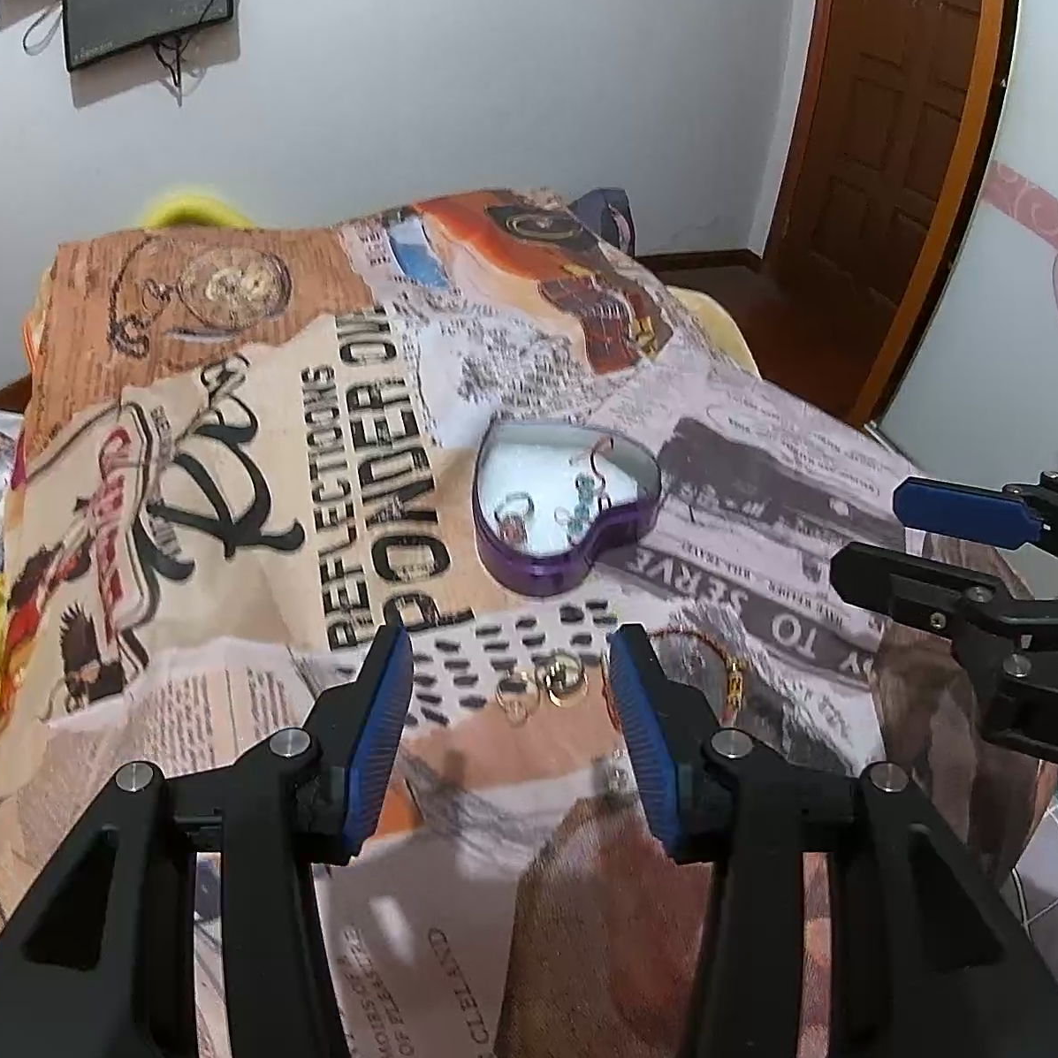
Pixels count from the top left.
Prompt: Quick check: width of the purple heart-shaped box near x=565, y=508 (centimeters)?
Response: ~9.7 cm

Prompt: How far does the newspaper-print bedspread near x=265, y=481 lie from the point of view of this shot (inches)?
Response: ~11.7 in

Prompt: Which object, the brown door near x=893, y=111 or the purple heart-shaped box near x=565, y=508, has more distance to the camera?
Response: The brown door

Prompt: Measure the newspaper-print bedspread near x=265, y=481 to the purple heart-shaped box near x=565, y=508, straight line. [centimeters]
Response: ~17.4 cm

